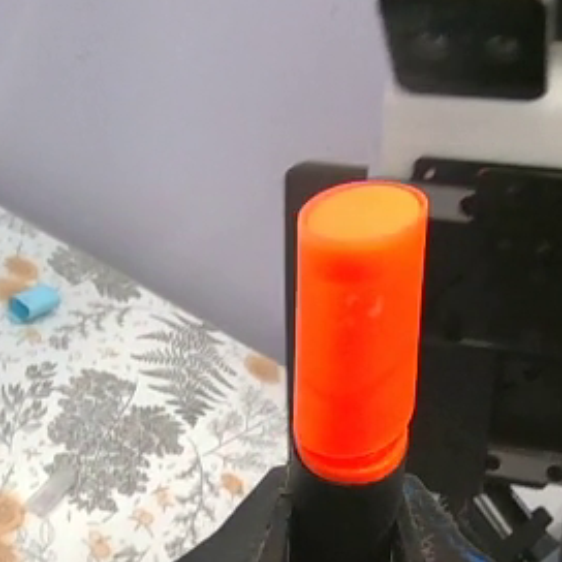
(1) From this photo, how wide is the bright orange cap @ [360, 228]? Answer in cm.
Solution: It measures about 1.6 cm.
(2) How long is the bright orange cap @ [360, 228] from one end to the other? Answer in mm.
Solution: 39 mm.
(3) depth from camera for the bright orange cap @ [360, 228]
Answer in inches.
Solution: The camera is 3.8 in from the bright orange cap @ [360, 228].
